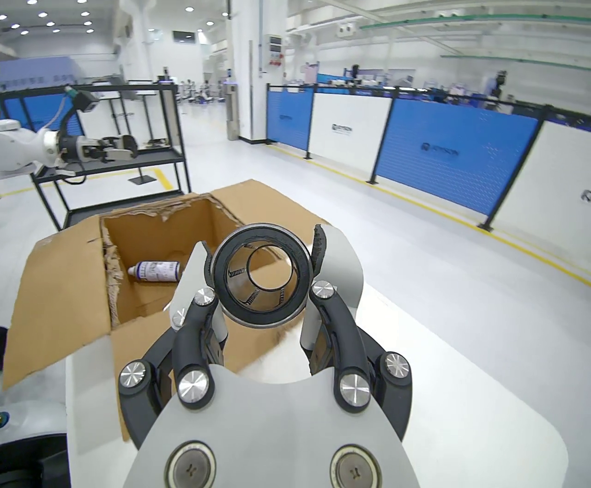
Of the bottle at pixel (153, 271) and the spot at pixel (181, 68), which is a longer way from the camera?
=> The spot at pixel (181, 68) is the farther one.
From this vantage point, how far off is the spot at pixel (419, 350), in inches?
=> About 15.5 in from the camera.
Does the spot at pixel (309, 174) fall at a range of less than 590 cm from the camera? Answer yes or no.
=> Yes
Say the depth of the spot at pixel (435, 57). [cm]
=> Estimated at 345.4 cm.
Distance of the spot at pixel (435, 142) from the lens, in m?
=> That's 2.481 m.
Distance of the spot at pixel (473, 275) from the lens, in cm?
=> Somewhere near 161.0 cm.
